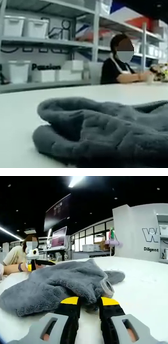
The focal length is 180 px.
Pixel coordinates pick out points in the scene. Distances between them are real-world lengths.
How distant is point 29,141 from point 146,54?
4.07m

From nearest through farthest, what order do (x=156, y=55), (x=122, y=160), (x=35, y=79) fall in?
(x=122, y=160) → (x=35, y=79) → (x=156, y=55)

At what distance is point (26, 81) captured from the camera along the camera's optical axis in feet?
7.46

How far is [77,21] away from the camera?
3240 mm

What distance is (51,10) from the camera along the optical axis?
2.62 meters

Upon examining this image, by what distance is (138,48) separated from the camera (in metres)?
3.78

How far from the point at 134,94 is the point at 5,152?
0.69m

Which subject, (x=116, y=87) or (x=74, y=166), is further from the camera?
(x=116, y=87)

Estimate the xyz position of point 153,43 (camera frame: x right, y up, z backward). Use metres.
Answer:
(2.077, 1.287, -4.995)

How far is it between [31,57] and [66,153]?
2.73 metres

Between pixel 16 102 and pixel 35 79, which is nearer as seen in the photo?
pixel 16 102

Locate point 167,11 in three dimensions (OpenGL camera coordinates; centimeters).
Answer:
(245.0, 233.6, -466.6)

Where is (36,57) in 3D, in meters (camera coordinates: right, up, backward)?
(-0.788, 0.439, -2.818)

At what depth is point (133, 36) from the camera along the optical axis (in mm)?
4402

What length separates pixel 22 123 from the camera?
375mm

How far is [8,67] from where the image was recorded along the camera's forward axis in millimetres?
2122

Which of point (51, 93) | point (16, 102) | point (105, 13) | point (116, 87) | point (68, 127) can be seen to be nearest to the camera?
point (68, 127)

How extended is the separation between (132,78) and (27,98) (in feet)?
3.57

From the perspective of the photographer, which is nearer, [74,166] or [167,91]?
[74,166]

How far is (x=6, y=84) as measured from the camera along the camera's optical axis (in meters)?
1.97

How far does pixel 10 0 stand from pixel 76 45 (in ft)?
3.80

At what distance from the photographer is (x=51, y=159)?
0.22 meters

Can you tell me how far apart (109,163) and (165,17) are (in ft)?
20.47
